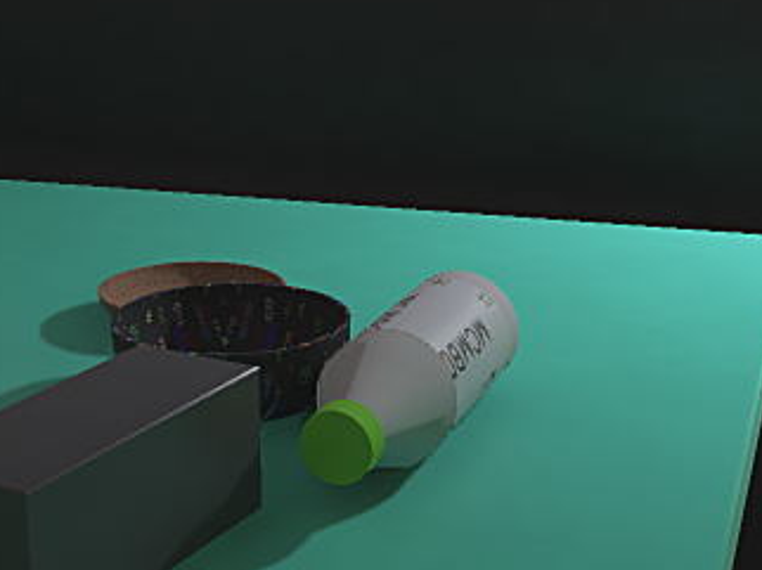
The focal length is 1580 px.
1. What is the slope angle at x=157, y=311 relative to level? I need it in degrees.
85°
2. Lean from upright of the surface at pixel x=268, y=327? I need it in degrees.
19°
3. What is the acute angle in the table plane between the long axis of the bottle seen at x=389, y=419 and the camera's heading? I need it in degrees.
21°
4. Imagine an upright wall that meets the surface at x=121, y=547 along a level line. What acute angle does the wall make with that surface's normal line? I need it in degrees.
90°
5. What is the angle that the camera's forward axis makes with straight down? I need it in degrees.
73°
